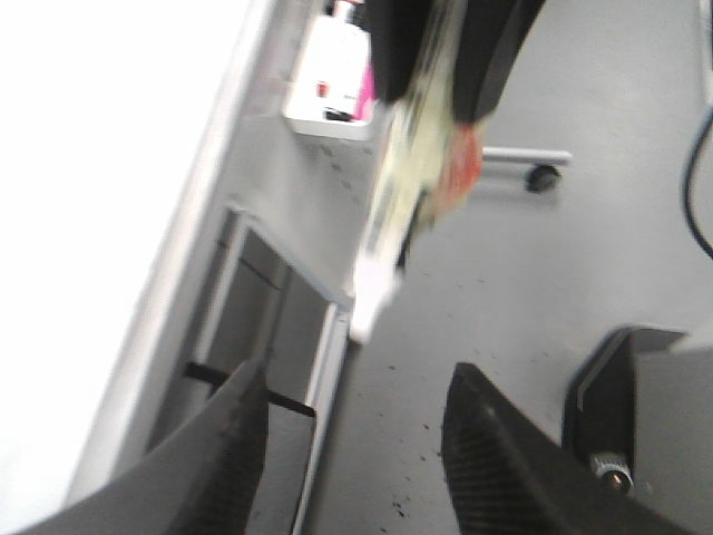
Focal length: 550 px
The estimated depth of the spot at pixel 197,370 from the camera is 43.1 centimetres.
In terms of distance to the camera, between the spot at pixel 524,216 and the spot at pixel 315,45 the larger belongs to the spot at pixel 524,216.
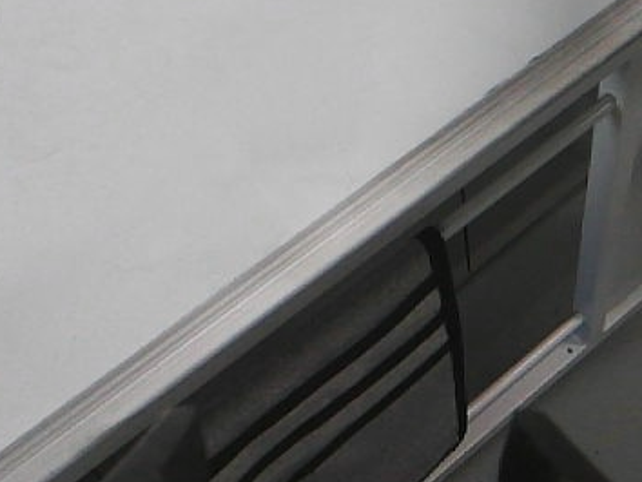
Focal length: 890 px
The estimated depth of the spot at pixel 144,149 from the camera is 31.3 centimetres.
In terms of distance to the camera, between the spot at pixel 613,357 and the spot at pixel 267,13 the larger belongs to the spot at pixel 613,357.
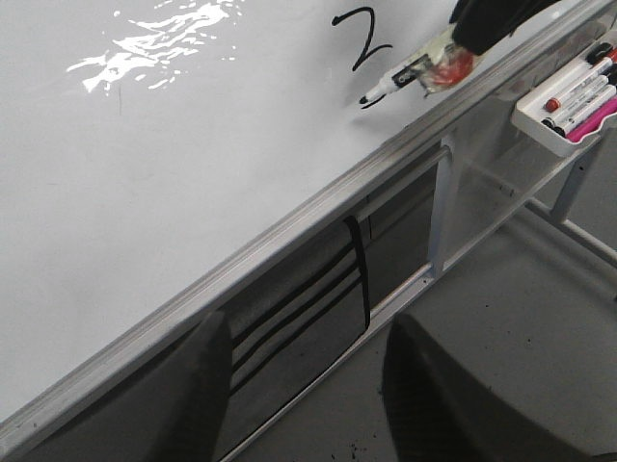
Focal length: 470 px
The estimated depth of the spot at pixel 88,282 from the camera is 29.3 centimetres.
In terms of distance to the camera, between the spot at pixel 510,38 and the spot at pixel 502,243 the larger belongs to the spot at pixel 502,243.
